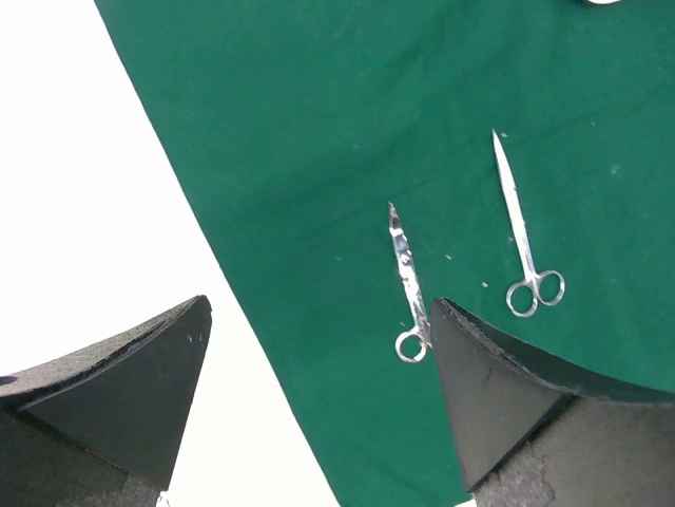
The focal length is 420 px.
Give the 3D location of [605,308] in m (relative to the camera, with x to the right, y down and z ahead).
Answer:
(0.247, 0.046, 0.374)

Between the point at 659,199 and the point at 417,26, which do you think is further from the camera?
the point at 659,199

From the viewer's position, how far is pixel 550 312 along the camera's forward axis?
36.6cm

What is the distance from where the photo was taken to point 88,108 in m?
0.29

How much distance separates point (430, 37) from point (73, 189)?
0.29m

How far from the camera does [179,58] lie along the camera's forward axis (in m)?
0.29

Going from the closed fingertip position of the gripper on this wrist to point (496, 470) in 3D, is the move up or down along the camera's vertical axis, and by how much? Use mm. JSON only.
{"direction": "down", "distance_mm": 29}

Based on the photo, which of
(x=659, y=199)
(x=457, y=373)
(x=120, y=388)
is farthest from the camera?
(x=659, y=199)

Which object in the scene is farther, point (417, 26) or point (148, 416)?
point (417, 26)

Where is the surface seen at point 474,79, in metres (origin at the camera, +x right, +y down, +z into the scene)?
(0.108, -0.139, 0.320)

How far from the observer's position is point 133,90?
11.36 inches

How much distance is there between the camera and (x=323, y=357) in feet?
1.13

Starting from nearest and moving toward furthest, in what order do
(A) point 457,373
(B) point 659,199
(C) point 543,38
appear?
1. (A) point 457,373
2. (C) point 543,38
3. (B) point 659,199

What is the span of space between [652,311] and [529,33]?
0.896 ft

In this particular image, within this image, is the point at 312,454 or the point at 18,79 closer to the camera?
the point at 18,79

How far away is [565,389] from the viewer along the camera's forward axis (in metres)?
0.07

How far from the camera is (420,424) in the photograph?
0.37m

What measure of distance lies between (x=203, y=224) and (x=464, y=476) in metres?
0.26

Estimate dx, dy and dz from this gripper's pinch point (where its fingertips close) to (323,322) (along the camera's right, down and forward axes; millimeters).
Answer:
(-5, 35, 189)

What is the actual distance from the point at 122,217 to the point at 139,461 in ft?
0.81

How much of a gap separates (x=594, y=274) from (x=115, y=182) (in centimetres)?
40.2

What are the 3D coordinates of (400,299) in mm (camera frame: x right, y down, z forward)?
(54, 34, 344)

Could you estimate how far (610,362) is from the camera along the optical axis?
38.4 centimetres

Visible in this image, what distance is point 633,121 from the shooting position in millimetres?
346

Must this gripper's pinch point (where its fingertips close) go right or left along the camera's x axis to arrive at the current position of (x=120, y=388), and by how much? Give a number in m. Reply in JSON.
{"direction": "left", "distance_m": 0.041}

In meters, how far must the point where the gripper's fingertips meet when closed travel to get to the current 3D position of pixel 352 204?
0.19
